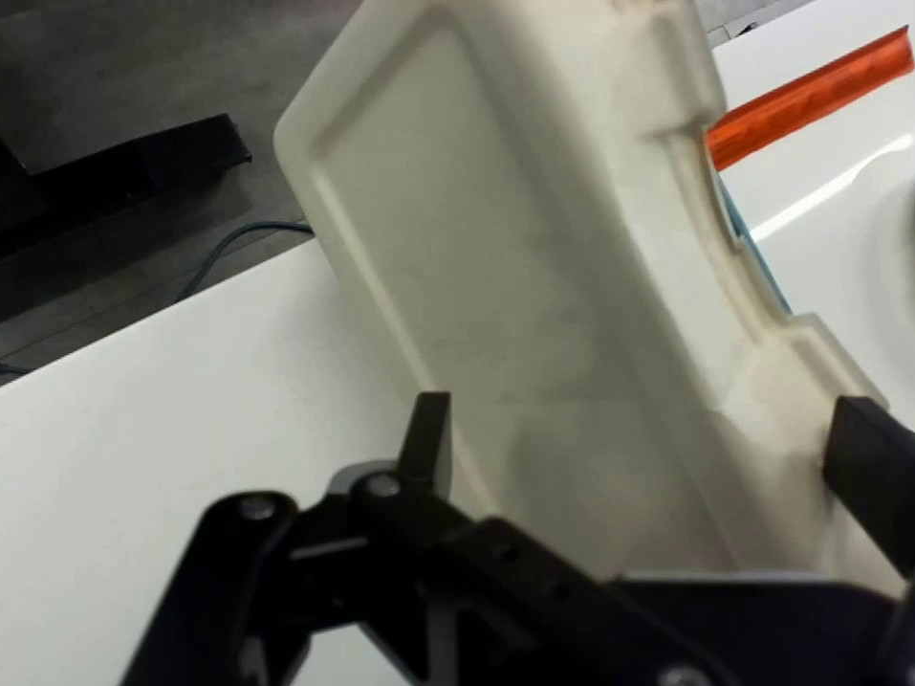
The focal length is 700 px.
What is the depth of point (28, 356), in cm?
100.5
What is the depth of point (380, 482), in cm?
11.5
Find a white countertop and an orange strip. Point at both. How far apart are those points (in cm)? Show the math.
White countertop: at (126, 450), depth ≈ 26.6 cm
Orange strip: at (810, 95), depth ≈ 41.4 cm
Offset in the image plane ≈ 37.4 cm
Depth offset = 41.4 - 26.6 = 14.8 cm
Distance = √(offset in the image plane² + depth offset²) = √(37.4² + 14.8²) = 40.2 cm
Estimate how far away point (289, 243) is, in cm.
115.5
